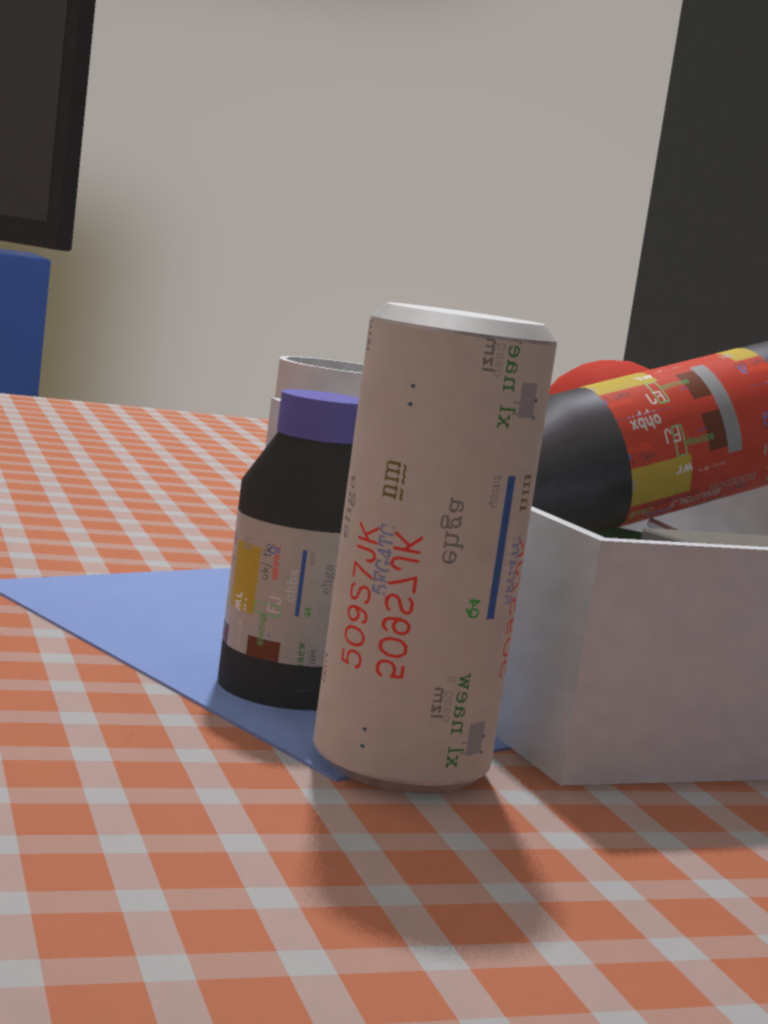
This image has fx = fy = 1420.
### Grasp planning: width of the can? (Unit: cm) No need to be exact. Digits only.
5

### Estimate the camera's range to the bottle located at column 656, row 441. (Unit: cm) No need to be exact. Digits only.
54

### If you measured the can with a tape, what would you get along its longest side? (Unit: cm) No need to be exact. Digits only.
13

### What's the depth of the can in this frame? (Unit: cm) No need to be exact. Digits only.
38

